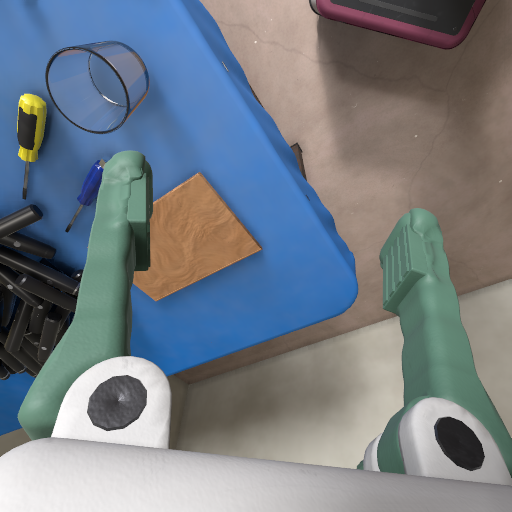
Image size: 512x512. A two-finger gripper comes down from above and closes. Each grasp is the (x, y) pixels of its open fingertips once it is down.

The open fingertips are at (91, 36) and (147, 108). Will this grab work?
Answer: Yes

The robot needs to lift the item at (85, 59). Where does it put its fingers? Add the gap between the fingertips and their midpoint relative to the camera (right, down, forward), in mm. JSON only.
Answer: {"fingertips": [[94, 34], [143, 111]], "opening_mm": 90, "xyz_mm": [-165, -220, 383]}

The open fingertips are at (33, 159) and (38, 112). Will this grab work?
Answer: No

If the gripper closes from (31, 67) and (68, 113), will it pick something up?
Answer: No

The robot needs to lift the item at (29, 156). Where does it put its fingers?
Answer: [[16, 118], [54, 137]]

